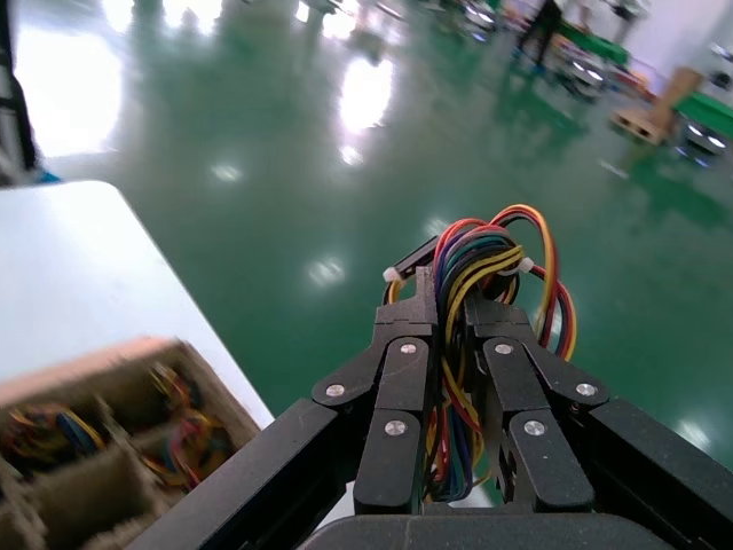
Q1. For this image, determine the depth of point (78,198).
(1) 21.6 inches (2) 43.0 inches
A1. 2

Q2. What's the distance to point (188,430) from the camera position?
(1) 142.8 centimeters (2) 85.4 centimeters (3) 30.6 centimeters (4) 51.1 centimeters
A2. 4

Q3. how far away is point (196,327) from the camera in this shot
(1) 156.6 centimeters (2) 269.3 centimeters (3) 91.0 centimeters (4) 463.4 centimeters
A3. 3

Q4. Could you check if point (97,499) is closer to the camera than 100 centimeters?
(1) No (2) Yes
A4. 2

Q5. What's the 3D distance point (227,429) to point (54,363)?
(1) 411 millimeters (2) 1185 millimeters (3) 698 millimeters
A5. 1

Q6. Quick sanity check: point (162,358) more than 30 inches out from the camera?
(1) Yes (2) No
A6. 2

